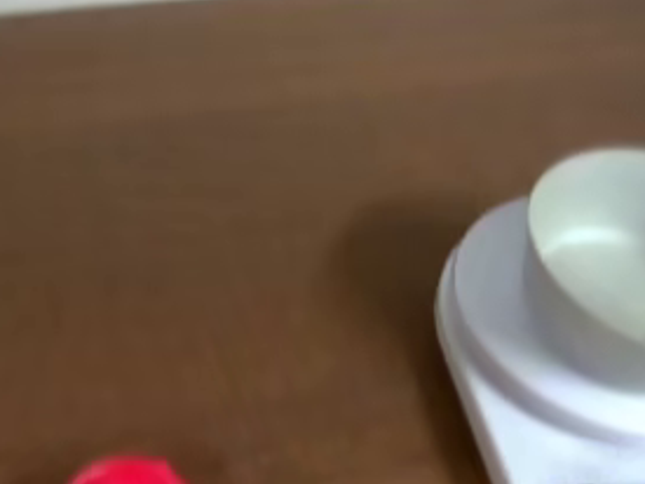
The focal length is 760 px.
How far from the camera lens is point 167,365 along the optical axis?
37.4cm

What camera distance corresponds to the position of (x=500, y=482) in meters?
0.337

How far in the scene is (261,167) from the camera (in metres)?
0.482

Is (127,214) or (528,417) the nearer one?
(528,417)

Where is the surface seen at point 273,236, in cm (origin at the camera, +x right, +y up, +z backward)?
(-3.0, 0.3, -44.3)

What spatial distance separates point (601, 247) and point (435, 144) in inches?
5.78

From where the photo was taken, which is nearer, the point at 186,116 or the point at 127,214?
the point at 127,214

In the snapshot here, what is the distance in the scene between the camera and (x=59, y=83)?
52.1 centimetres

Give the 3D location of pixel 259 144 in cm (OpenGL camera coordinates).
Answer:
(-4.3, 6.3, -49.9)

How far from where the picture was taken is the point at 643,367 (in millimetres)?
326

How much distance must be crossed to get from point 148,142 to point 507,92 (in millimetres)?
256

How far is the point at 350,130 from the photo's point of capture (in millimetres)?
518

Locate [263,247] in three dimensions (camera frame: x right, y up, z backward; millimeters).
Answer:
(-35, -3, -436)

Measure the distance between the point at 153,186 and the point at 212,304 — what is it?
0.098 m

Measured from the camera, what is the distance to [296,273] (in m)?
0.426

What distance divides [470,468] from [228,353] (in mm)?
126

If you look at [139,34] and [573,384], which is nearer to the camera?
[573,384]

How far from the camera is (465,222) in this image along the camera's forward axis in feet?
1.544

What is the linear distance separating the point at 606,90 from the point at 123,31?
0.356 metres

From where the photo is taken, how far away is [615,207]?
402 mm

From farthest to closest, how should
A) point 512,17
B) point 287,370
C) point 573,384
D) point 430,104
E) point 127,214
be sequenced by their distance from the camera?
1. point 512,17
2. point 430,104
3. point 127,214
4. point 287,370
5. point 573,384

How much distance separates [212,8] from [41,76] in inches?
6.09

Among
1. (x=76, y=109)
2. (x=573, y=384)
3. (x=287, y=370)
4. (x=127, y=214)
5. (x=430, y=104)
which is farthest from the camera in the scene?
(x=430, y=104)
